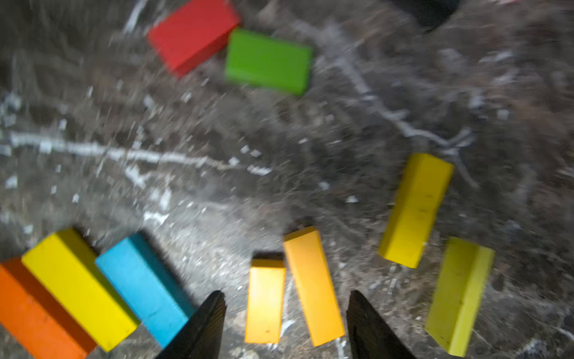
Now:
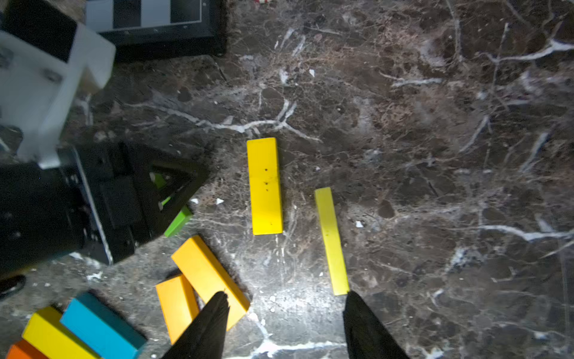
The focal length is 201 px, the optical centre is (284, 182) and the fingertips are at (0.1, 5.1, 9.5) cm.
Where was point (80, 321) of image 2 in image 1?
[126, 271]
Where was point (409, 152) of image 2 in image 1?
[540, 240]
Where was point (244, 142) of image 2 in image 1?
[405, 149]
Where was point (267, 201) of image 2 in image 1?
[417, 231]
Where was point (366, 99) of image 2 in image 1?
[533, 170]
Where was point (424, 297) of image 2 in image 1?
out of view
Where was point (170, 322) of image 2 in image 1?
[251, 311]
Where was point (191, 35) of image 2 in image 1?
out of view
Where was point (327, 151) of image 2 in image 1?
[478, 202]
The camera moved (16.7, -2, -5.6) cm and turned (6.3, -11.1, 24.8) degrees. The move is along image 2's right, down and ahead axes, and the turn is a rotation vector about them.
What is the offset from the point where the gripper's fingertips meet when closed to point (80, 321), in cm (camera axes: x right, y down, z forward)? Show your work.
Match in image 1: (126, 271)
Lens distortion: small
Without the rotation = (126, 271) rotated by (-6.3, 11.1, -24.8) degrees = (224, 337)
Parallax in x = 224 - 80 = 144 px
Pixels from centre = 224 - 284 = -60 px
Depth = (focal length * move right - pixels from centre * move ahead) / parallax = (201 * 16.7 - (-60) * (-5.6)) / 144 = (3356.7 - 336) / 144 = 3020.7 / 144 = 21.0 cm
Right of the camera: about -21.3 cm
Down from the camera: about 13.6 cm
Offset = (right, down, depth) - fingertips = (-21.3, 13.6, 21.0) - (0.1, 5.1, 9.5) = (-21.4, 8.5, 11.5) cm
Is that point where the fingertips would close? no
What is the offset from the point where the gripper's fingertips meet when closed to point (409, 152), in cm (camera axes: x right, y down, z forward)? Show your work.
Match in image 1: (540, 240)
Lens distortion: small
Without the rotation = (540, 240) rotated by (-6.3, 11.1, -24.8) degrees = (688, 122)
Parallax in x = 688 - 409 = 279 px
Pixels from centre = 688 - 284 = 404 px
Depth = (focal length * move right - pixels from centre * move ahead) / parallax = (201 * 16.7 - 404 * (-5.6)) / 279 = (3356.7 - (-2262.4)) / 279 = 5619.1 / 279 = 20.1 cm
Right of the camera: about 12.5 cm
Down from the camera: about -2.8 cm
Offset = (right, down, depth) - fingertips = (12.5, -2.8, 20.1) - (0.1, 5.1, 9.5) = (12.4, -7.9, 10.6) cm
Is that point where the fingertips would close? no
